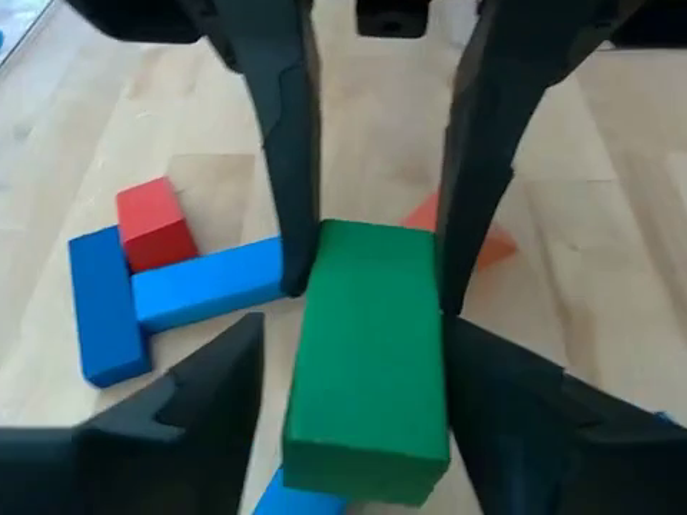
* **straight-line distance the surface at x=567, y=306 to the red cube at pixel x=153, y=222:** 18.2 centimeters
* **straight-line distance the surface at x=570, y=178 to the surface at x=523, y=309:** 8.6 centimeters
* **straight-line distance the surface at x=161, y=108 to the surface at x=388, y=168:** 14.7 centimeters
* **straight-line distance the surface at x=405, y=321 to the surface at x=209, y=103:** 23.4 centimeters
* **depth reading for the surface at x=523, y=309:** 20.4 centimeters
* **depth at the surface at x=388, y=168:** 25.1 centimeters
